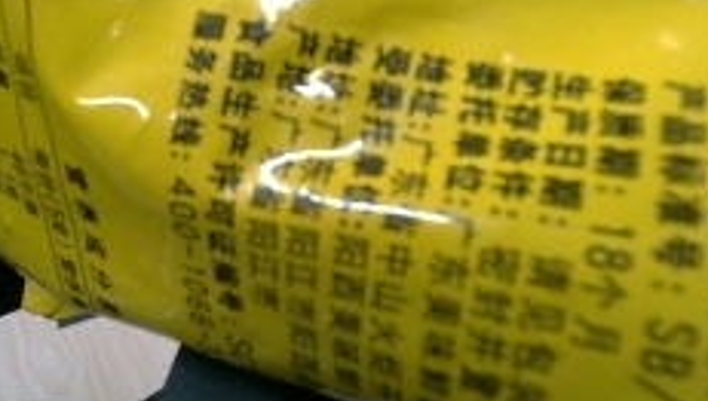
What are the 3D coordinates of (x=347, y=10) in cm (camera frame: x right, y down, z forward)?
(-0.1, -1.5, 5.3)

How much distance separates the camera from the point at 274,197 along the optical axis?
53mm

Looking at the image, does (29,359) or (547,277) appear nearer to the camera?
(547,277)

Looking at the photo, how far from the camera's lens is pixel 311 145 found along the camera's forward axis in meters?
0.053

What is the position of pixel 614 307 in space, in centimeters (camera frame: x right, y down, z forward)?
(1.8, 0.7, 4.9)

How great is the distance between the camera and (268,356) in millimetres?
61

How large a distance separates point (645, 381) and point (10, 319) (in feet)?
1.203

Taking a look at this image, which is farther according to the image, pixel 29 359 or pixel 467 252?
pixel 29 359

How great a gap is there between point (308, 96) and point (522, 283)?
0.021 metres

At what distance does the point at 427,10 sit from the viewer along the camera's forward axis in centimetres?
5.3

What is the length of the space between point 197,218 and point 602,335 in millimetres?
31

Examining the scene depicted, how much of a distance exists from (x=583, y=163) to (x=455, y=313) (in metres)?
0.014

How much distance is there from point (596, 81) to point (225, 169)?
0.094 feet

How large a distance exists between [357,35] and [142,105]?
1.9cm

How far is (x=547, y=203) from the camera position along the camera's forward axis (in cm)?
5.0

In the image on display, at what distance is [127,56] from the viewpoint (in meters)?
0.055

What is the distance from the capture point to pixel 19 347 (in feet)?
1.066

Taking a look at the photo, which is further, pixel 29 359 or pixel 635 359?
pixel 29 359

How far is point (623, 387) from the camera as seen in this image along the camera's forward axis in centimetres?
5.1

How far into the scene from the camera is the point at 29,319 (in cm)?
34.5

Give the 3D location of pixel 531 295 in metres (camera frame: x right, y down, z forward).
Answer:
(0.012, 0.007, 0.050)
